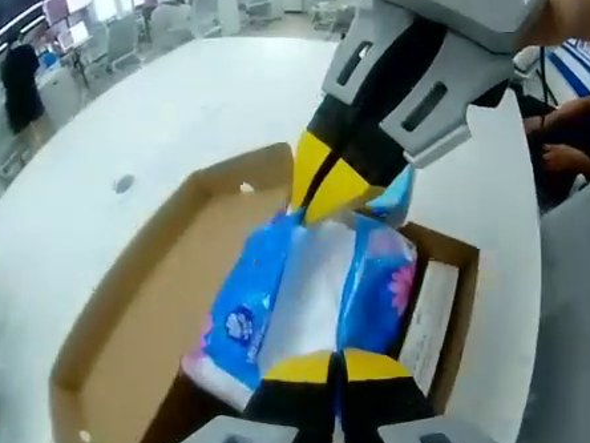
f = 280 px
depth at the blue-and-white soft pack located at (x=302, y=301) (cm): 14.1
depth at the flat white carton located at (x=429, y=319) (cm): 17.4
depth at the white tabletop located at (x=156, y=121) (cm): 51.3
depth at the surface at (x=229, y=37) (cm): 87.7
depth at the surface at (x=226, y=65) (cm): 66.1
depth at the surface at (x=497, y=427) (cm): 15.3
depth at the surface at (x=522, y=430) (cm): 15.8
